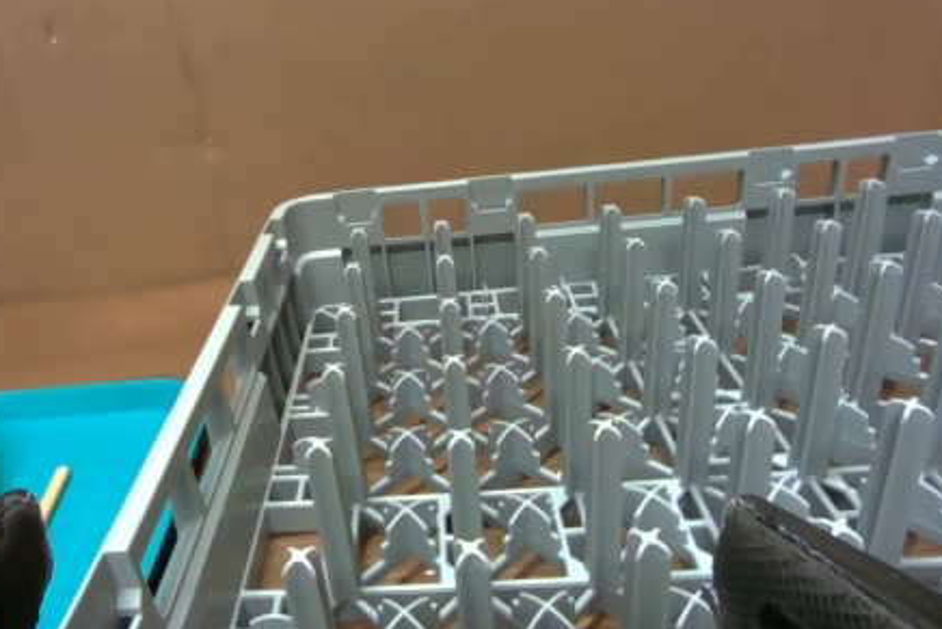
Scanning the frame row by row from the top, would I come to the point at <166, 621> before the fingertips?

No.

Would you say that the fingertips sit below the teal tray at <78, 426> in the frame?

Yes.

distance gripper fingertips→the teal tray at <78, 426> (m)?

The fingertips are 0.407 meters from the teal tray at <78, 426>.

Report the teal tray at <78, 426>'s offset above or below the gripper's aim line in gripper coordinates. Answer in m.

For the arm to point straight at the teal tray at <78, 426>, its up/down shift in the gripper's frame is 0.204 meters down.

